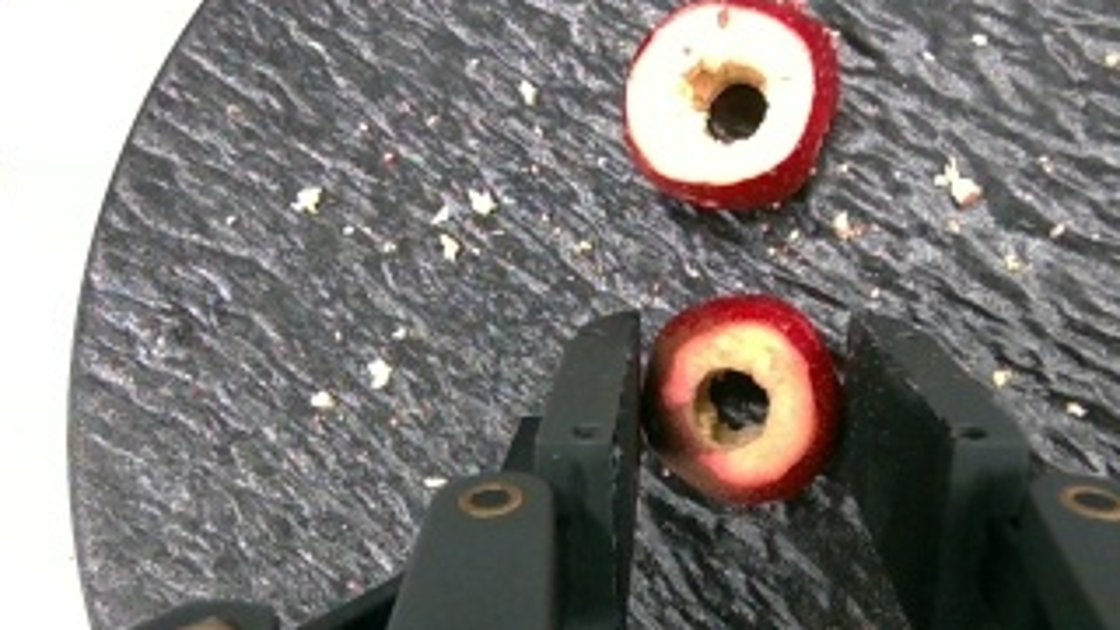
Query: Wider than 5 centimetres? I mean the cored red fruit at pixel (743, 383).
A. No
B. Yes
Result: A
